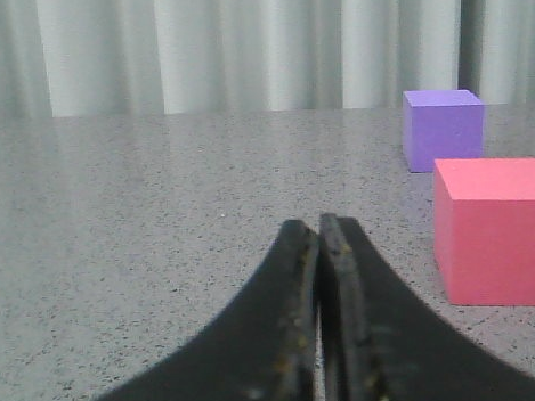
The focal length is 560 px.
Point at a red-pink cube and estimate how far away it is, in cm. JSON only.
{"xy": [504, 211], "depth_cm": 28.0}
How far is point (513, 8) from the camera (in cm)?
69.3
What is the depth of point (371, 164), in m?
0.51
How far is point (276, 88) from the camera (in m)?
0.71
